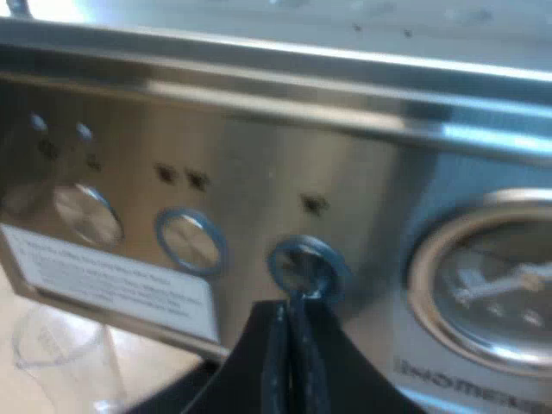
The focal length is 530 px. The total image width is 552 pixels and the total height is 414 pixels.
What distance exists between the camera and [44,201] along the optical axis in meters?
0.14

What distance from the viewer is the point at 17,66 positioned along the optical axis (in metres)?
0.12

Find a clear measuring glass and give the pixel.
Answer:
(52, 345)

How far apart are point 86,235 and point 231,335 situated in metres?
0.05

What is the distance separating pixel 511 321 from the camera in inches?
4.33

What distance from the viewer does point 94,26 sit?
0.11 m

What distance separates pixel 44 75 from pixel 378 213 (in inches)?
3.06

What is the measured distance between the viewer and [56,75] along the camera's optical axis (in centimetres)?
11.5

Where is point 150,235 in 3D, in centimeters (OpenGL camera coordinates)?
(-3.4, -0.5, -13.4)

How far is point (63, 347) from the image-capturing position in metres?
0.33

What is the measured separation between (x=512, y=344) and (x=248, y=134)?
2.78 inches

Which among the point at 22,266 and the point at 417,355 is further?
the point at 22,266

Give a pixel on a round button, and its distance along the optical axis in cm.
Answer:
(302,263), 11.9 cm

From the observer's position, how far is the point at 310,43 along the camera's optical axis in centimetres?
9.6

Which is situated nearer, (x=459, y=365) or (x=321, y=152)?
(x=321, y=152)

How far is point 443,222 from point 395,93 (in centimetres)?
2.7

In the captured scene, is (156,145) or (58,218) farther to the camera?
(58,218)

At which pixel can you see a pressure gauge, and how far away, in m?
(483,285), 0.108 m

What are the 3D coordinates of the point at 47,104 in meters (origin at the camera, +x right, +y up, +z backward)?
(-0.053, 0.025, -0.120)

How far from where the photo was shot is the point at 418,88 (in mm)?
90
